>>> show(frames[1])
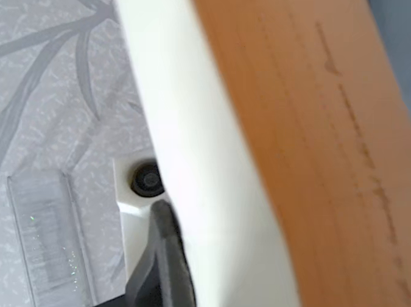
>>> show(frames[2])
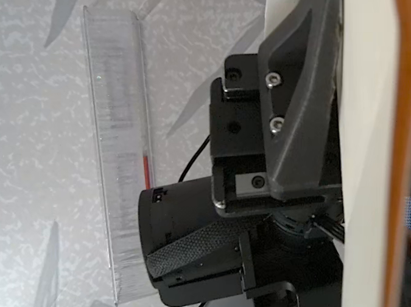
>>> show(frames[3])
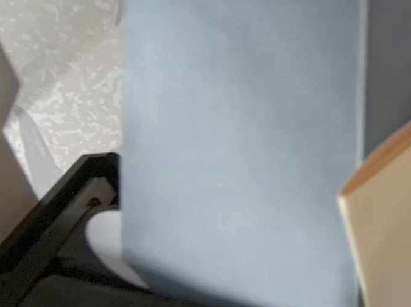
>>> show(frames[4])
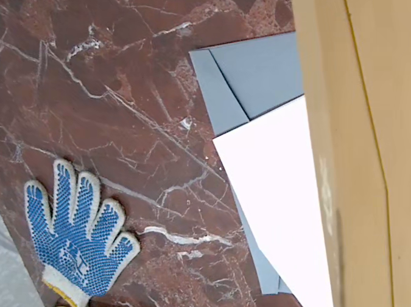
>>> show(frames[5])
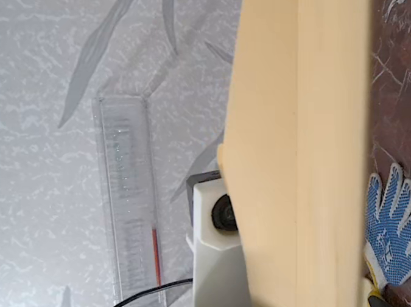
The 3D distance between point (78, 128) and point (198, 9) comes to 252 mm.
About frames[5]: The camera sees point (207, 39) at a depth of 707 mm.
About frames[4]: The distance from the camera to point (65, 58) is 447 mm.
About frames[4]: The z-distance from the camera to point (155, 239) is 481 mm.
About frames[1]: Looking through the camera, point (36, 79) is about 709 mm away.
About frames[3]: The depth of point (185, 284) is 113 mm.
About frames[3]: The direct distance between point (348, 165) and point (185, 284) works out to 62 mm.
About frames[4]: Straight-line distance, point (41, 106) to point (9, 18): 85 mm.
